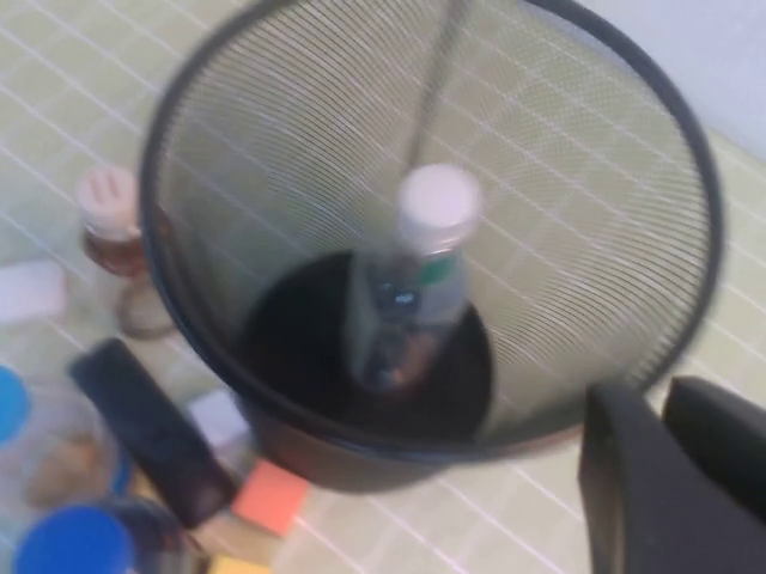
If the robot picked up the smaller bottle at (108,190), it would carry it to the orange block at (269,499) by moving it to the right in the frame.
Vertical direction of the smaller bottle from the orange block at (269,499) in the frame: up
